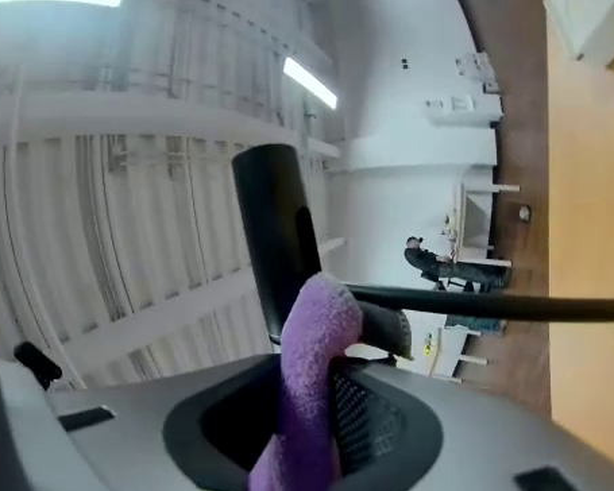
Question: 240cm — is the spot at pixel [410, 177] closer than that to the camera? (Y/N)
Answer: N.

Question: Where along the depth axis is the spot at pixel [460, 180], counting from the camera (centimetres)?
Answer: 273

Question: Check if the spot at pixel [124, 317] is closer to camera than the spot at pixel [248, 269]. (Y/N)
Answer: Y.

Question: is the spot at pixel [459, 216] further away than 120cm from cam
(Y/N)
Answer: Y.

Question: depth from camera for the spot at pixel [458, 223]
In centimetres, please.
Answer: 225

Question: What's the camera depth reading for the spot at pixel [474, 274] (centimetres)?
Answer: 221

